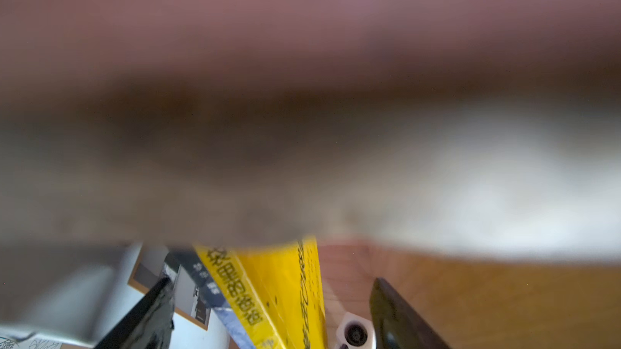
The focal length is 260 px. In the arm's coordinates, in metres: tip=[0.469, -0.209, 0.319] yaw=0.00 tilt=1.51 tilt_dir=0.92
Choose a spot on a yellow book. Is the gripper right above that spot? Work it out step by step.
Yellow book: pixel (293, 338)
Where the gripper would land: (253, 292)
Error right in the image ≈ 0.037 m
Error up in the image ≈ -0.019 m
Image right, in the arm's axes = (cos(yaw), sin(yaw)) = (cos(0.00), sin(0.00)) = (1.000, 0.000)
Image up, in the arm's axes = (-sin(yaw), cos(yaw)) = (0.000, 1.000)
Move = error right · image right + error up · image up = 0.037 · (1.000, 0.000) + (-0.019) · (0.000, 1.000) = (0.037, -0.019) m
Target = tip + move = (0.469, -0.209) + (0.037, -0.019) = (0.506, -0.228) m
Distance to move = √(0.037² + (-0.019)²) = 0.042 m
Lined up (within 0.02 m)? 0.042 ≥ 0.02, so no
